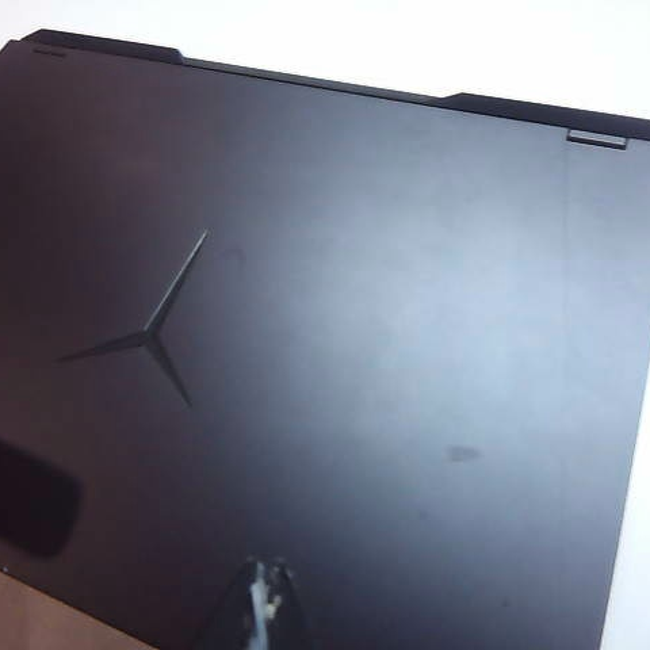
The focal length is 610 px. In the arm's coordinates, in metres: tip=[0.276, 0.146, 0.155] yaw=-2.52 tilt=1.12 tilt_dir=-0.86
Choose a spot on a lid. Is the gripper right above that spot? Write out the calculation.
Lid: pixel (325, 339)
Spot straight below the gripper: (350, 636)
Error right in the image: about -0.009 m
Error up in the image: about 0.100 m
Image right, in the arm's axes = (cos(yaw), sin(yaw)) = (cos(-2.52), sin(-2.52)) = (-0.813, -0.582)
Image up, in the arm's axes = (-sin(yaw), cos(yaw)) = (0.582, -0.813)
Move = error right * image right + error up * image up = -0.009 * (-0.813, -0.582) + 0.100 * (0.582, -0.813) = (0.066, -0.076) m
Goal = tip + move = (0.276, 0.146) + (0.066, -0.076) = (0.342, 0.070) m
Length of the move = sqrt(0.066^2 + (-0.076)^2) = 0.101 m
Lined up (within 0.02 m)? 0.101 >= 0.02, so no
